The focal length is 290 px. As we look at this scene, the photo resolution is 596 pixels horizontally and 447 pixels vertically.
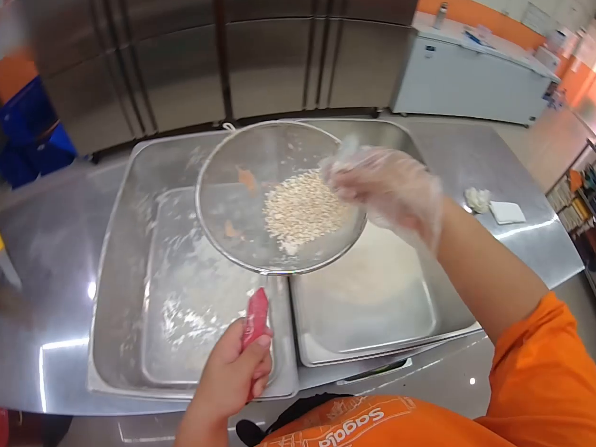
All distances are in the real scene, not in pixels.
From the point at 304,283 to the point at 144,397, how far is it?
36.6 cm

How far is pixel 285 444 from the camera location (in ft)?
0.80

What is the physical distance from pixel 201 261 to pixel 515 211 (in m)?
0.89

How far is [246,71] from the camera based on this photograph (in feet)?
5.42

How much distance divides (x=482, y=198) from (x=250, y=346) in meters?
0.74

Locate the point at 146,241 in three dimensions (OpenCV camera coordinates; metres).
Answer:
(-0.338, 0.033, 0.588)

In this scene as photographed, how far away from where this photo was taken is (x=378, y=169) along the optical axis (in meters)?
0.28

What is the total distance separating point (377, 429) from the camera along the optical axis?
0.22m

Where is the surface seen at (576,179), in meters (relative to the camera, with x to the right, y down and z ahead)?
(2.081, -0.411, 1.426)

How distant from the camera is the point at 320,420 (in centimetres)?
35.2

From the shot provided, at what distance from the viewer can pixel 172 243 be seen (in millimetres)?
611

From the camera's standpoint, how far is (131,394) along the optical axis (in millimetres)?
301

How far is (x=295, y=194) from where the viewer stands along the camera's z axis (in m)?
0.41

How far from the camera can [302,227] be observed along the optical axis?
0.40m

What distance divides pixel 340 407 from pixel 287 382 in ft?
0.28

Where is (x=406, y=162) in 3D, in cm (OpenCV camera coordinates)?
(10.6, -6.2, 27.1)
